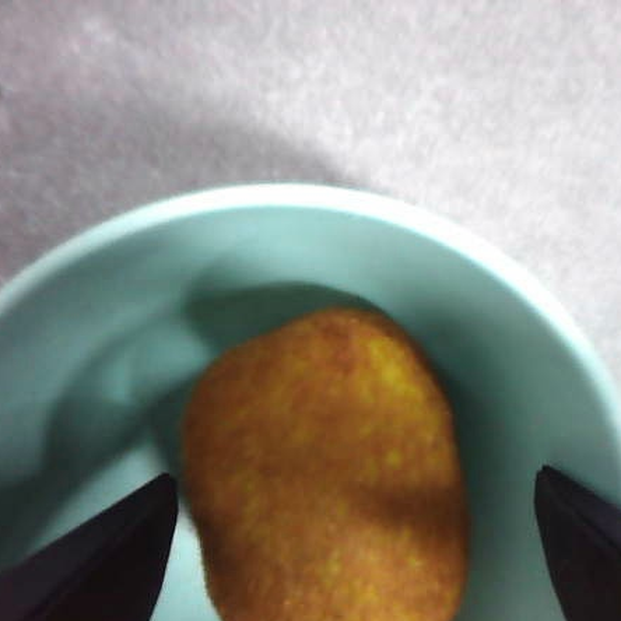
[INFO] the mint-green bowl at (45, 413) lateral position vs fingertips: 2.4 inches left
[INFO] the mint-green bowl height off gripper centerline, wrist view: 0.6 inches up
